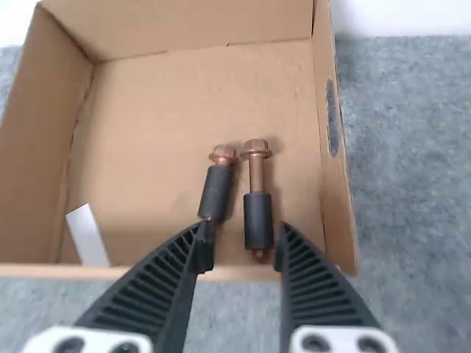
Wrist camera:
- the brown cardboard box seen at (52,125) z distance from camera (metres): 0.233
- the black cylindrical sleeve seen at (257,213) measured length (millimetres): 35
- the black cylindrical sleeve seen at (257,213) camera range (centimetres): 20.3
